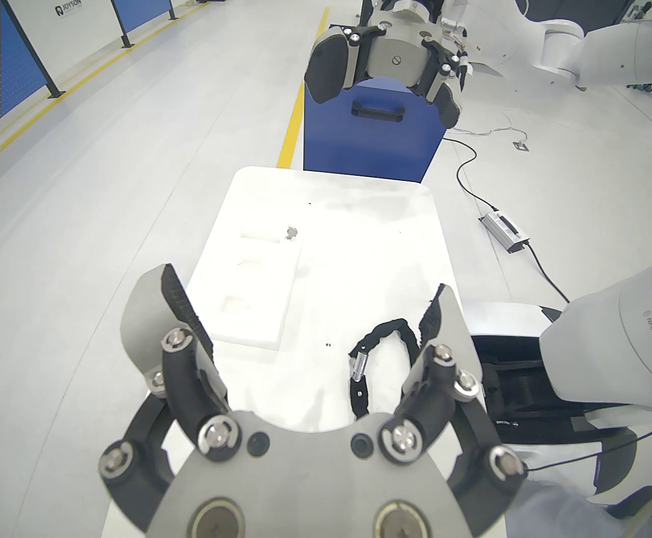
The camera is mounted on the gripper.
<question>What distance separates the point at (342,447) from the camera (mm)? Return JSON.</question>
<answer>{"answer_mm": 54}</answer>
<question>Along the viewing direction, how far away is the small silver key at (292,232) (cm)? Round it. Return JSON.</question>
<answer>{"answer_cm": 57}</answer>
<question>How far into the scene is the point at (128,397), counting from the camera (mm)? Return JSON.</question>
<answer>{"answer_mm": 913}</answer>
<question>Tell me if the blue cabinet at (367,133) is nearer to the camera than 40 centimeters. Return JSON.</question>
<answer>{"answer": false}</answer>
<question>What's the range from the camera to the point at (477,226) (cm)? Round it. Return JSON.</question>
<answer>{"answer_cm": 154}</answer>
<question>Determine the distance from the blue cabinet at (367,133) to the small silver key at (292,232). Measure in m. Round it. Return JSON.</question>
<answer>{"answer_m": 0.40}</answer>
